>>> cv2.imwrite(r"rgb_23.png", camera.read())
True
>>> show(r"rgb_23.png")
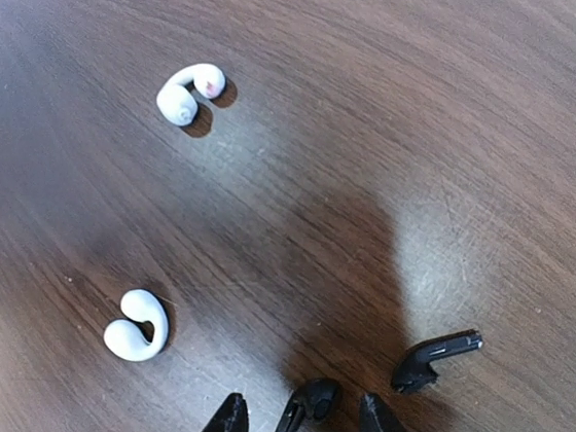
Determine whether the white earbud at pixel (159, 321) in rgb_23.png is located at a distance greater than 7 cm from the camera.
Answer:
Yep
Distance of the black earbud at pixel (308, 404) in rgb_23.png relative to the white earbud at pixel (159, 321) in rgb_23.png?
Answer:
About 6.1 cm
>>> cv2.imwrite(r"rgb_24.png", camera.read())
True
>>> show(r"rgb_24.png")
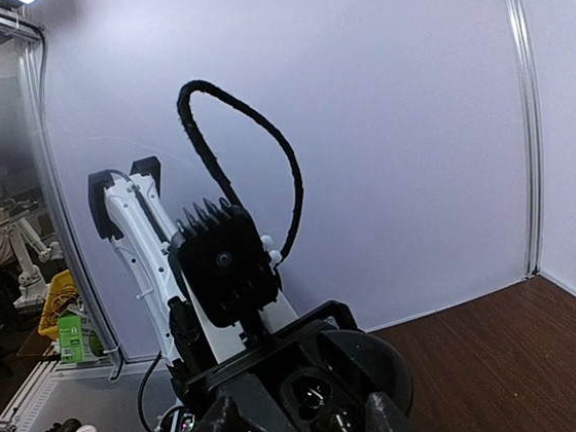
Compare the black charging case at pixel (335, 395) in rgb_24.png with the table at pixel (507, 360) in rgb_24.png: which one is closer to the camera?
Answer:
The black charging case
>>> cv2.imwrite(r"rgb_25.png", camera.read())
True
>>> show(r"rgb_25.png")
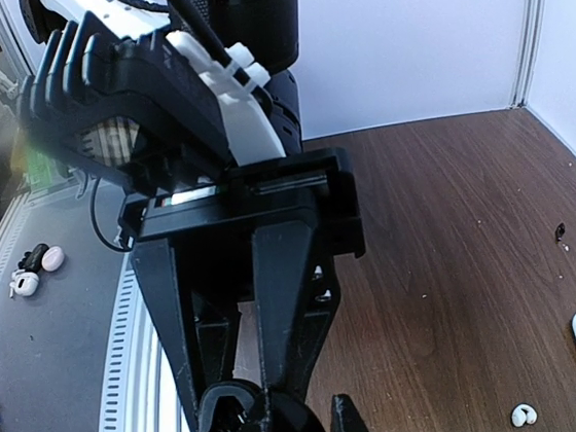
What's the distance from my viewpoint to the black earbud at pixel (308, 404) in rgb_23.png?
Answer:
About 10.4 cm
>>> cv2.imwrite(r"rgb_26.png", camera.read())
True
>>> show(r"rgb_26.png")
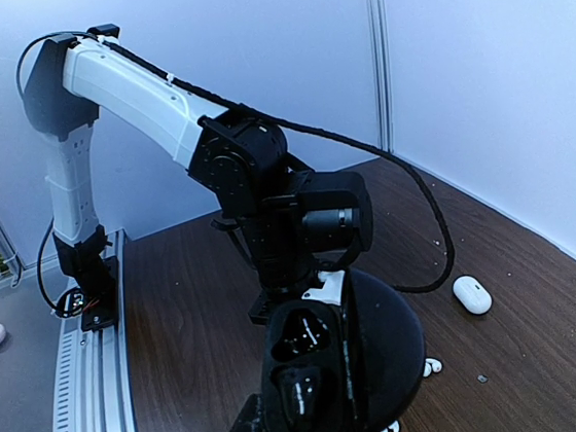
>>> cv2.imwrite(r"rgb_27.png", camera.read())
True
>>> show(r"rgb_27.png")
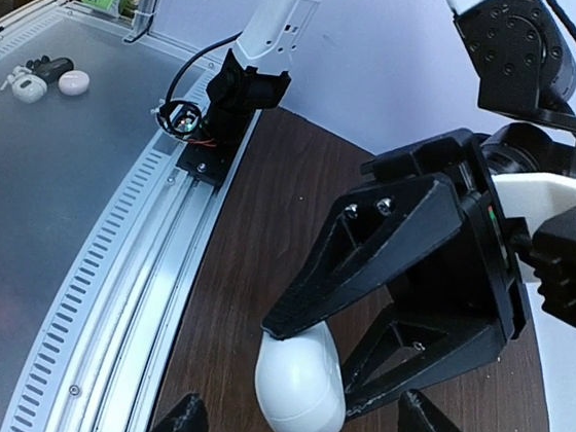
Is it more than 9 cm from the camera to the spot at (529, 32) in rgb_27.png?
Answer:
Yep
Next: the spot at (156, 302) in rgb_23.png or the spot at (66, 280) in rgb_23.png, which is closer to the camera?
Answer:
The spot at (156, 302) in rgb_23.png
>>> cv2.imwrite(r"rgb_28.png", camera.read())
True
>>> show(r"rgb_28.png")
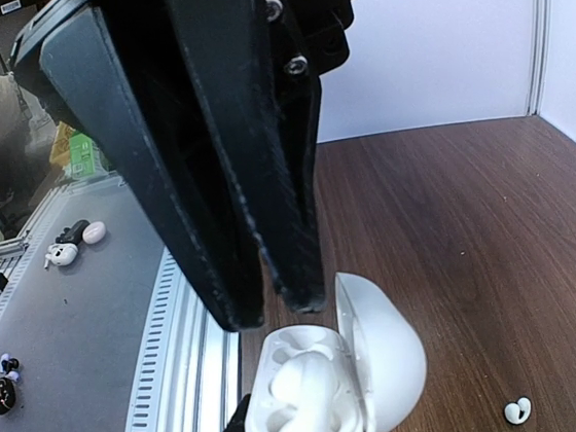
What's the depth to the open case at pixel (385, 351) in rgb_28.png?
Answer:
About 7.2 cm
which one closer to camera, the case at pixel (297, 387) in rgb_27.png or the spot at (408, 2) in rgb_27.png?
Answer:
The case at pixel (297, 387) in rgb_27.png
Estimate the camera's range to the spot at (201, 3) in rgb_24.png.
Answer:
About 53.4 cm
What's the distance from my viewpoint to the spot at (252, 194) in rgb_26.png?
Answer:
About 28.7 cm
